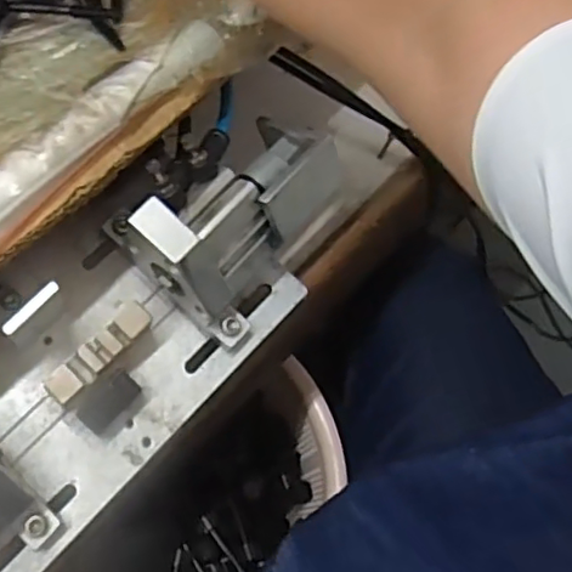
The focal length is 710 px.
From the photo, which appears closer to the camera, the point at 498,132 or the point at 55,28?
the point at 498,132

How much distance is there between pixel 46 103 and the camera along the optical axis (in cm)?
37.0

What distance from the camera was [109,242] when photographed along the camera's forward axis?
429mm

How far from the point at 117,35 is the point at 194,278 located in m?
0.147

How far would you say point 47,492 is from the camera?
0.391 meters

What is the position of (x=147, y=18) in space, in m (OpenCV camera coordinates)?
(-0.082, -0.157, 0.402)

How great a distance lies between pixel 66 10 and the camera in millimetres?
396

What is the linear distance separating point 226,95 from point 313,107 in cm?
12.0

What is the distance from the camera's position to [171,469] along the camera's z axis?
58.1 centimetres

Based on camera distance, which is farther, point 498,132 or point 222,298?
point 222,298

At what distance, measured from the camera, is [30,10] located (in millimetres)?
393

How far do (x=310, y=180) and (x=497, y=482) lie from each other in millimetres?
236

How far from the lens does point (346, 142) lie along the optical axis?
1.756 feet

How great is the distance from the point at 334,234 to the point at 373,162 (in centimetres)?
7.2

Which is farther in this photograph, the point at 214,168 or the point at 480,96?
the point at 214,168

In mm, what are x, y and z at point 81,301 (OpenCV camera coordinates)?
(-126, 9, 420)

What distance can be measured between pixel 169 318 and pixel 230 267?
0.058 m

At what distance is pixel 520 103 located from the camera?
0.815 feet

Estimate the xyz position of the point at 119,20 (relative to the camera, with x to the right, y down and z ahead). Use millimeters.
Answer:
(-98, -156, 398)

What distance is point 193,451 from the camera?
0.588 m

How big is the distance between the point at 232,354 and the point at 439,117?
205mm
